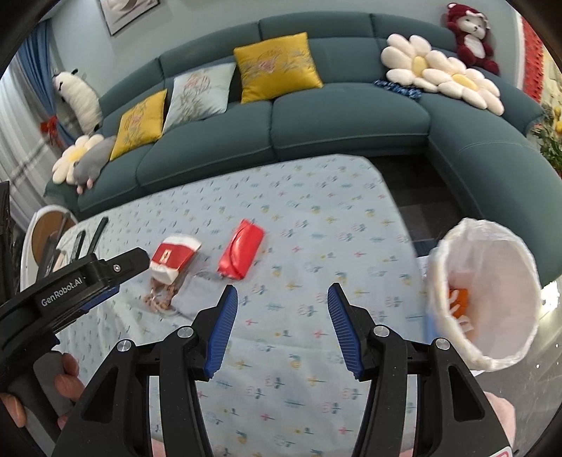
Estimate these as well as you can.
Estimate the physical length of the red packet at pixel 237,259 from the picture. -> Approx. 9.6 centimeters
What's the distance from my viewpoint to the red packet at pixel 237,259? -> Approx. 32.9 centimeters
